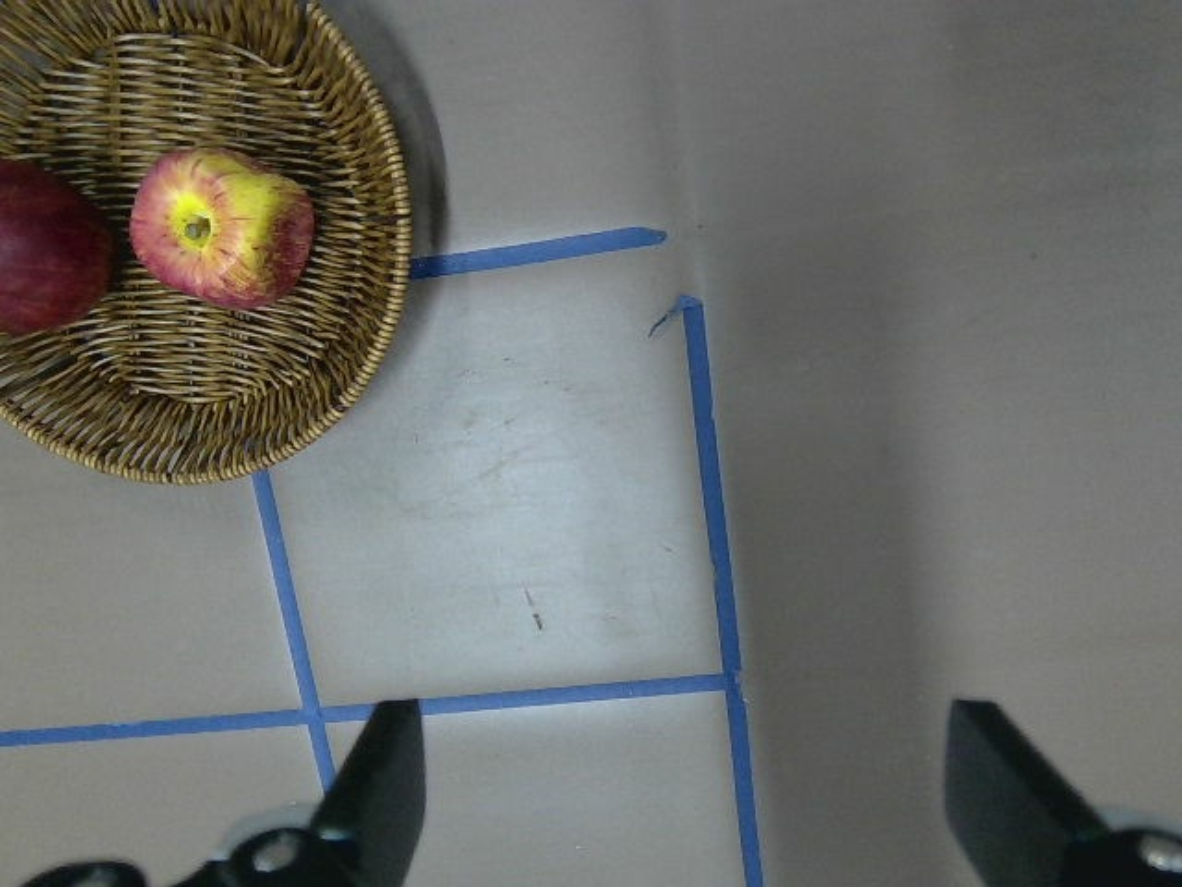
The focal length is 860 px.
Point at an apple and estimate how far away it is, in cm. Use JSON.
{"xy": [224, 226], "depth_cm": 35.9}
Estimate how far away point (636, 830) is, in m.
0.493
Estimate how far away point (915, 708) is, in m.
0.462
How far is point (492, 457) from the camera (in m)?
0.448
